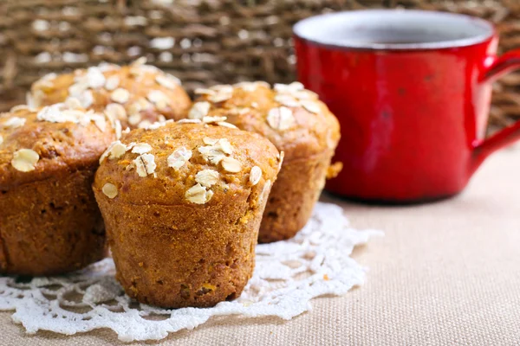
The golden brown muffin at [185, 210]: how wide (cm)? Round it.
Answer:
7
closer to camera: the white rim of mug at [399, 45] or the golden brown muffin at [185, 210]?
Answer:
golden brown muffin
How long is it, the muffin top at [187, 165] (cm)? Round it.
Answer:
7
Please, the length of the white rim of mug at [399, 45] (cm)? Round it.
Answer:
9
